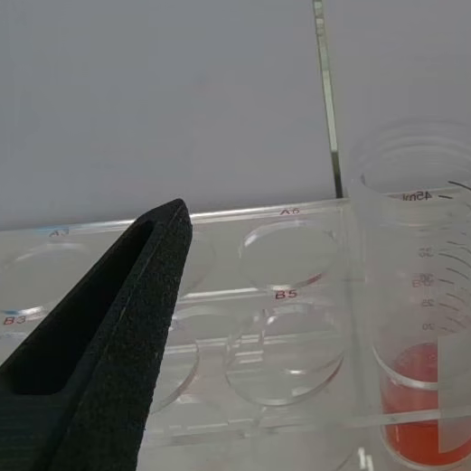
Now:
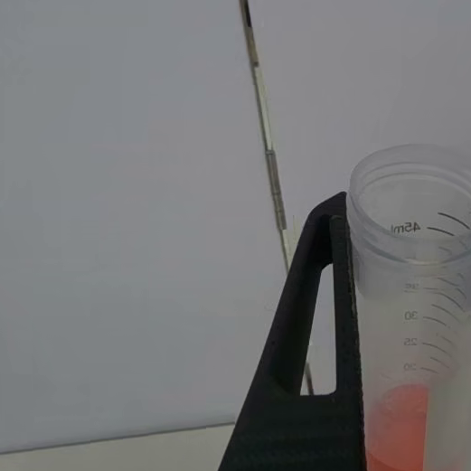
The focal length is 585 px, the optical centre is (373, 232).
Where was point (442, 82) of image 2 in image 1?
out of view
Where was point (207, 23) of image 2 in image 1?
out of view
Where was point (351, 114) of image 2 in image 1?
out of view
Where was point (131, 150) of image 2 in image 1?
out of view
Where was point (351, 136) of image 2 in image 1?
out of view
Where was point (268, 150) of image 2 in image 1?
out of view
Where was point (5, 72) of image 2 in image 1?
out of view
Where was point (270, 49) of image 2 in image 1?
out of view
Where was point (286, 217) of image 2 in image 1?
out of view
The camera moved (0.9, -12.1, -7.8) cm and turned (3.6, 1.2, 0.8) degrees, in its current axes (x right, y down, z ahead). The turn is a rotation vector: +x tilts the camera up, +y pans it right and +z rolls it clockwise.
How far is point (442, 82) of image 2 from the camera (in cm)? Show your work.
In image 1: out of view, so can't triangulate
Estimated depth: about 26.7 cm
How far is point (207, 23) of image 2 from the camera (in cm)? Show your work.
In image 1: out of view, so can't triangulate
Estimated depth: about 23.6 cm
